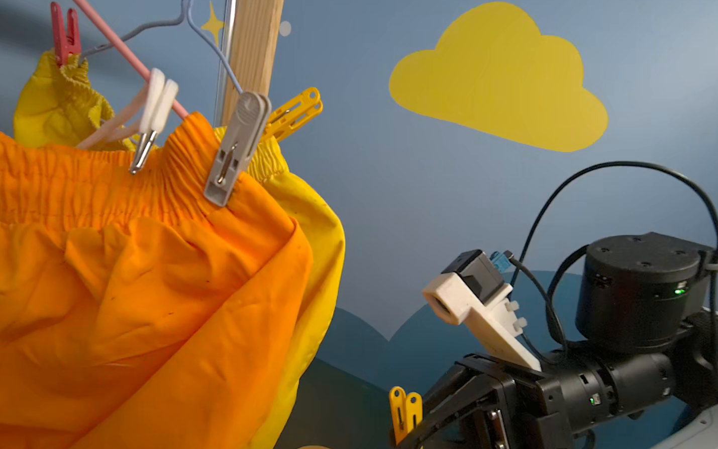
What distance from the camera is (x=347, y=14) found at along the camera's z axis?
0.64m

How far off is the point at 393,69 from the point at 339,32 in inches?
4.50

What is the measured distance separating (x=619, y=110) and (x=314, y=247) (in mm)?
552

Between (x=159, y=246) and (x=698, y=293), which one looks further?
(x=698, y=293)

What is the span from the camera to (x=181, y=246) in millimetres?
173

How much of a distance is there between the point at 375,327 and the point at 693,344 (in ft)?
1.70

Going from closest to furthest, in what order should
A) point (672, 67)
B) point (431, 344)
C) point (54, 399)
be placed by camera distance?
point (54, 399) → point (672, 67) → point (431, 344)

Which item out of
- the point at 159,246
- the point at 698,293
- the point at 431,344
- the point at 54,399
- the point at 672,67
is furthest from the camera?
the point at 431,344

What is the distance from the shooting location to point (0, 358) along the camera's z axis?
177 millimetres

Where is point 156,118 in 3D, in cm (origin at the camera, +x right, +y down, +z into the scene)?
(-9.5, -4.5, 16.0)

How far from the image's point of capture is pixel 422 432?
228 millimetres

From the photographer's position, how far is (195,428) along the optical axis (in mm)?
181

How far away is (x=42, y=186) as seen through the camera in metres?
0.17

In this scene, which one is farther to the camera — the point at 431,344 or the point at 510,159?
the point at 431,344

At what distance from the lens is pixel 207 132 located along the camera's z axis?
17.3cm

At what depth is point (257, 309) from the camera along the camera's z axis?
17.6 cm

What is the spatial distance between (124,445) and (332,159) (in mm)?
556

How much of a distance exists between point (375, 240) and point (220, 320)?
1.697ft

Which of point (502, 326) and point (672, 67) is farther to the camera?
point (672, 67)

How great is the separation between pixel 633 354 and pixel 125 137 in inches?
14.21

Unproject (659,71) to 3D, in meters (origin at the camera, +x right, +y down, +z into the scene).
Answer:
(0.427, -0.198, 0.548)

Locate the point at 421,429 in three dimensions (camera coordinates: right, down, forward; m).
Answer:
(0.045, 0.139, 0.229)

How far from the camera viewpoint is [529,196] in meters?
0.60
